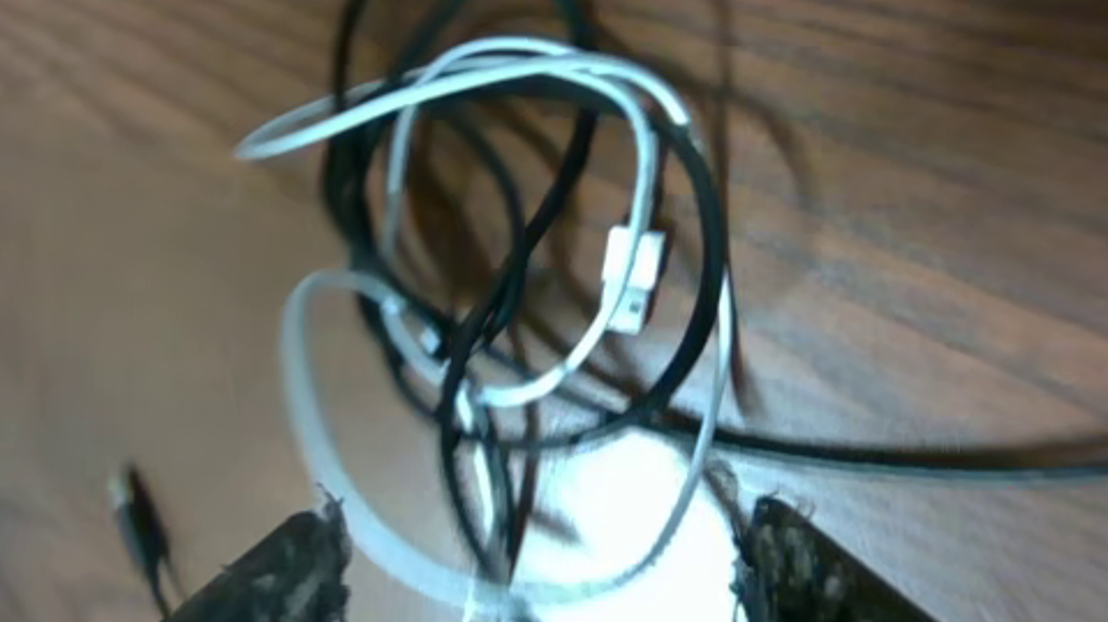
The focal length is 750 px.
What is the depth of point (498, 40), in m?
0.200
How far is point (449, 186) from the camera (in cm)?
21.8
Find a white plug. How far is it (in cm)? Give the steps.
Position in the image: (630, 264)
Edges: (620, 332), (634, 250)
Apparent size = √((634 − 620)² + (332 − 250)²) = 83 px
True size ≈ 2.2 cm
Depth = focal length × true size / apparent size = 750 × 2.2 / 83 = 19.9 cm
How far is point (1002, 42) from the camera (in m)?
0.152
